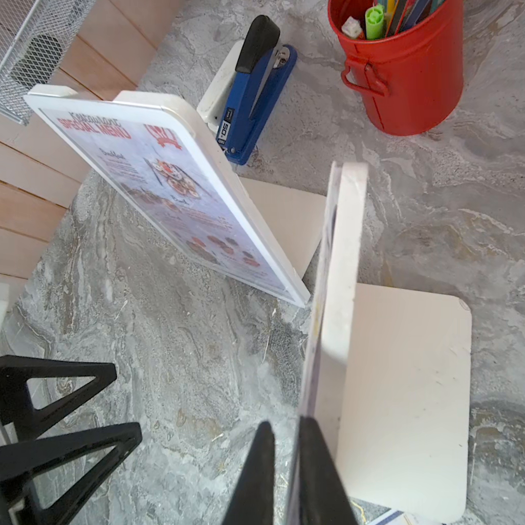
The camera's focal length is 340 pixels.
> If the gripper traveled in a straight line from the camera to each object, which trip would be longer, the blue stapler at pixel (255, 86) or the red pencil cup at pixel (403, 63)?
the blue stapler
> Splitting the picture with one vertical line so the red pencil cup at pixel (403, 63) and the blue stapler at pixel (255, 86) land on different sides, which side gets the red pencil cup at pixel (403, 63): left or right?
right
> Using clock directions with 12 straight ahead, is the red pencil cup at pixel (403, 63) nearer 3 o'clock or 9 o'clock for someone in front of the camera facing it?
9 o'clock
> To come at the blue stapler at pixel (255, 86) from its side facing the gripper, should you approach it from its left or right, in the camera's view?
right
